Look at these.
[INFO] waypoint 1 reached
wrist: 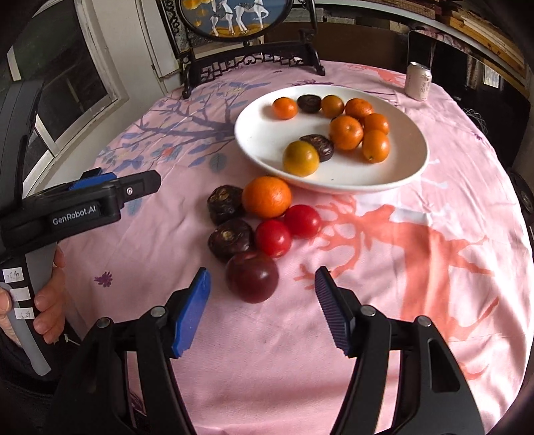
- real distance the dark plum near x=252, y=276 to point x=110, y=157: 442 millimeters
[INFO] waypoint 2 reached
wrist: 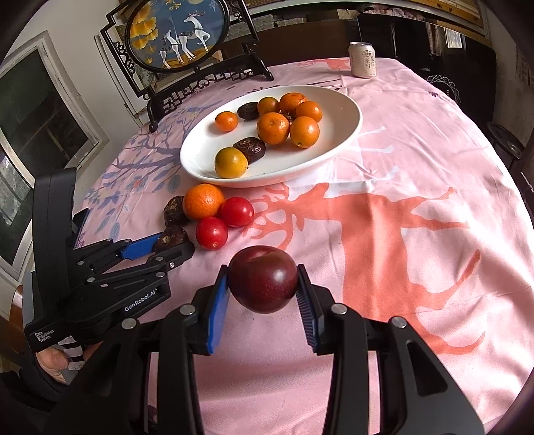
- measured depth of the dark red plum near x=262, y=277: 101 millimeters
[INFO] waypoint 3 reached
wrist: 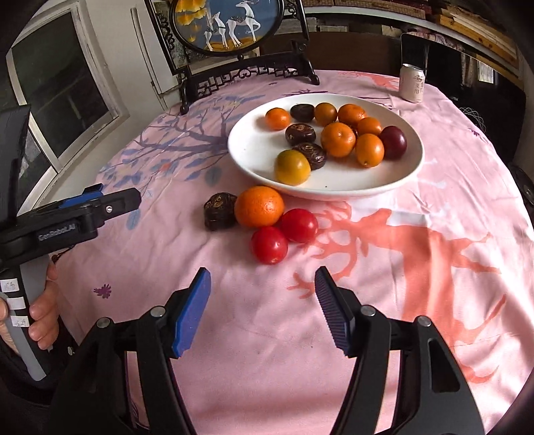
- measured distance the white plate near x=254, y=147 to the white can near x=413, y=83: 406 millimeters
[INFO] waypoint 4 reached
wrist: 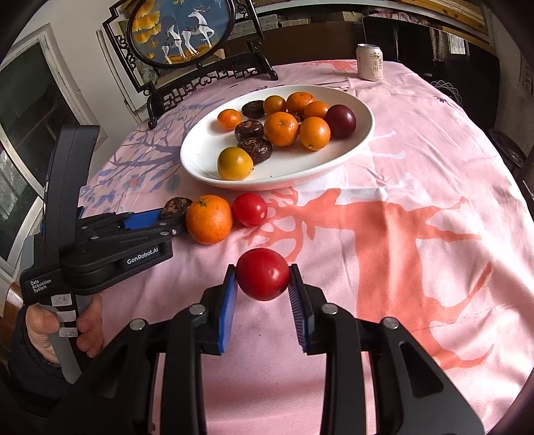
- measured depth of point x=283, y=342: 122 millimeters
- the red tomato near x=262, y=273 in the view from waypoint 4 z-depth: 103 millimeters
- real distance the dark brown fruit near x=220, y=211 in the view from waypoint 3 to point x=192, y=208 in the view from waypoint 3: 57 millimeters
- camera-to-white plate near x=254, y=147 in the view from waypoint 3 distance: 267 millimeters
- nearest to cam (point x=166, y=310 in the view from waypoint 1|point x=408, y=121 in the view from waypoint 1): Point x=166, y=310 in the view from waypoint 1
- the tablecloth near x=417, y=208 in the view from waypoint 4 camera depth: 142 millimeters
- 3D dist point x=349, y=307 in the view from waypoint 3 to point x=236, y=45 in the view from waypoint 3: 619 millimeters
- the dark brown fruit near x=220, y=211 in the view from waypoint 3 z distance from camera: 194 millimeters
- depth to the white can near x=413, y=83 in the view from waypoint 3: 292 millimeters
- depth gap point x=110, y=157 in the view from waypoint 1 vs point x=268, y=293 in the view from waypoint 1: 214 millimeters
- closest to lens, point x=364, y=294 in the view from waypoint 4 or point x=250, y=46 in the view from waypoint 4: Point x=364, y=294 in the view from waypoint 4
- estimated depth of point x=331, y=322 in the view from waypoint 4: 69 millimeters
